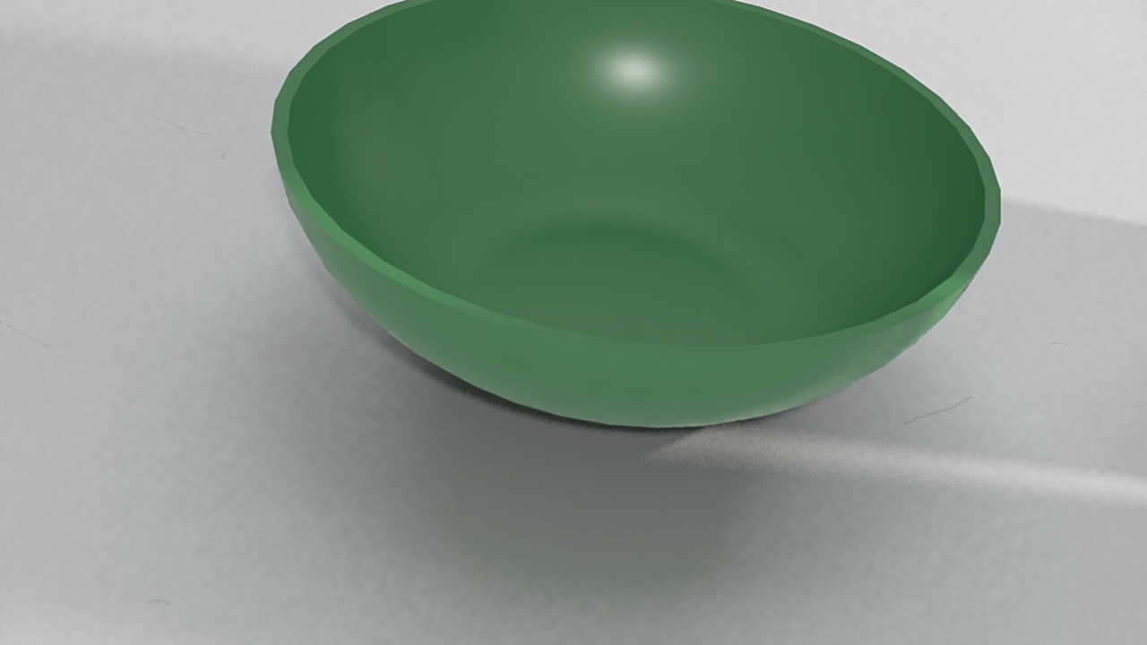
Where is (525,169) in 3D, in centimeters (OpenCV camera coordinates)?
(-1.0, -3.1, 52.6)

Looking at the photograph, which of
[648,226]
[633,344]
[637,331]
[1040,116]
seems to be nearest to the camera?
[633,344]

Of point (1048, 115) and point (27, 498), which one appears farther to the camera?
point (1048, 115)

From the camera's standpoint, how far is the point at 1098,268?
53.5 cm

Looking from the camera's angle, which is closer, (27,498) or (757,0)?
(27,498)

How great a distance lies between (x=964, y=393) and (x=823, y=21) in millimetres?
153

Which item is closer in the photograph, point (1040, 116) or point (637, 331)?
point (637, 331)

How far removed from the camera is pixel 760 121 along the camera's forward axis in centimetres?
53.0

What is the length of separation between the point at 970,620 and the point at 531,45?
0.537ft

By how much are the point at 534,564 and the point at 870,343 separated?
0.069m

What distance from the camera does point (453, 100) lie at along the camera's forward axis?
1.714ft

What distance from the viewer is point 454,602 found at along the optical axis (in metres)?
0.424

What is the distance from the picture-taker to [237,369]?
47.1cm

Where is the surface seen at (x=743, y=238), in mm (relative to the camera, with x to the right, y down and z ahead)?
(35, -17, 520)

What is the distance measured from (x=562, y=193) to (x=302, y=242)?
5.5cm

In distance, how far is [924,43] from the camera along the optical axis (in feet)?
2.010

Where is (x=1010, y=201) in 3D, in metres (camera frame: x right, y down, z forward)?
(0.095, -0.026, 0.554)

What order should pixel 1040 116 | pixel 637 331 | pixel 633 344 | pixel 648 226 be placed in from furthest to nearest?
pixel 1040 116, pixel 648 226, pixel 637 331, pixel 633 344

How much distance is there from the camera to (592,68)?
1.753 feet

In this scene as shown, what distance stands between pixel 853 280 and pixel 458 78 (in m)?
0.092

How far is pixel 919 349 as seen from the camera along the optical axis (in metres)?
0.502

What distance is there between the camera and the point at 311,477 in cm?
44.7

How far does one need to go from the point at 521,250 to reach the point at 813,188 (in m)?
0.062
